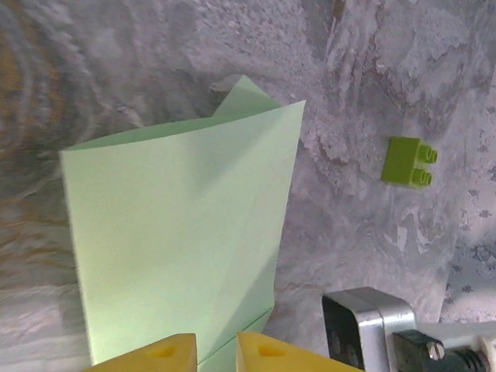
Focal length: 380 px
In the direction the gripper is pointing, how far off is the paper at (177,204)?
0.044 m forward.
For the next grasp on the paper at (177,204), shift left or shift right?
Easy: left.
